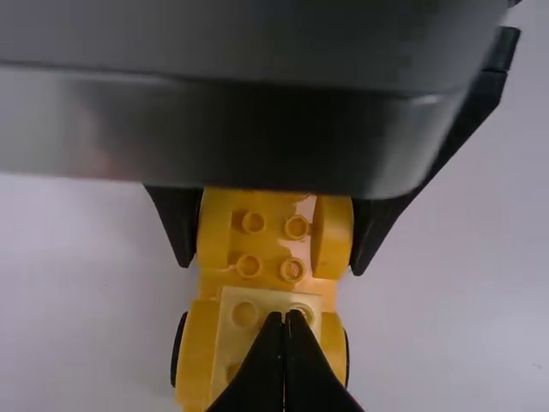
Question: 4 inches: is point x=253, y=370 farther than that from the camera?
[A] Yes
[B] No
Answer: [B] No

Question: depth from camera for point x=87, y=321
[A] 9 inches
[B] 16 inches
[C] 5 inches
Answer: [C] 5 inches

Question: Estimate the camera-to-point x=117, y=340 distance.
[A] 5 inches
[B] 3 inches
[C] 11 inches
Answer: [A] 5 inches

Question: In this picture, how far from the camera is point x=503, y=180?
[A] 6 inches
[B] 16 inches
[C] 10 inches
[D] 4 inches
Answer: [A] 6 inches

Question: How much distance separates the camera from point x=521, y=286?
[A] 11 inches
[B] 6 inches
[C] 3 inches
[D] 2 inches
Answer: [B] 6 inches

